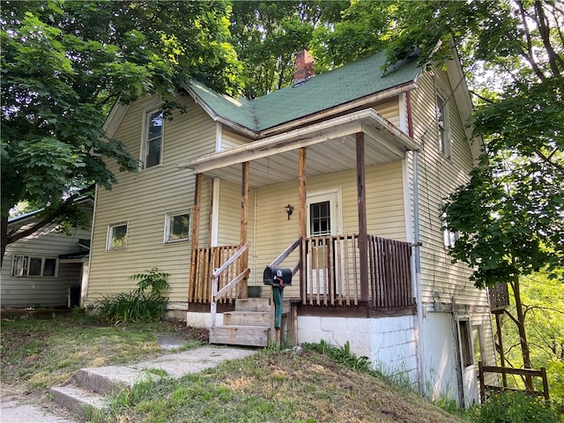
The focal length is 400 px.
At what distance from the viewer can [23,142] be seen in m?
7.67

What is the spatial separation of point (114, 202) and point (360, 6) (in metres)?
10.9

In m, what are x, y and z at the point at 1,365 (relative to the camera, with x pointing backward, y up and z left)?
(-6.60, -2.53, 4.62)

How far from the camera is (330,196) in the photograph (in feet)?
30.6

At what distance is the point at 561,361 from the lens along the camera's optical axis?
51.4ft

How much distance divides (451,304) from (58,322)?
9.68 meters

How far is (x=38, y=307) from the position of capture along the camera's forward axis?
638 inches

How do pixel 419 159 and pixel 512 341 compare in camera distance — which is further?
pixel 512 341

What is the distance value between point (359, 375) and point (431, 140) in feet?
21.0

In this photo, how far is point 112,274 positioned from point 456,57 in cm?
1160

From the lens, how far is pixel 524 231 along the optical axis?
793 cm

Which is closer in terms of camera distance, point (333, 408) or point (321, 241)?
point (333, 408)

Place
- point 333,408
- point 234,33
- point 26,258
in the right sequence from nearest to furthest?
point 333,408, point 26,258, point 234,33

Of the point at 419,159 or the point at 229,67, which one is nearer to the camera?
the point at 419,159

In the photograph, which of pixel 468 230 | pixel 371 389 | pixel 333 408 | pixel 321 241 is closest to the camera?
pixel 333 408

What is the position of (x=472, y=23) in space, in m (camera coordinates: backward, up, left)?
(-9.33, 4.38, -4.44)

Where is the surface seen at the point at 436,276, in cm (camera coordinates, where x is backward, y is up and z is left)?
(-903, -146, -348)

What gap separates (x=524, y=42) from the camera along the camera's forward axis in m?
9.37

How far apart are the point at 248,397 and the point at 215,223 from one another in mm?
5549

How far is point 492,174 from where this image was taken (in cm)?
958

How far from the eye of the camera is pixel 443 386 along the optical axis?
8719 millimetres

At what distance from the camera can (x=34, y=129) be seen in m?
8.75

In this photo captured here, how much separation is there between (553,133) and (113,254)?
38.0 ft
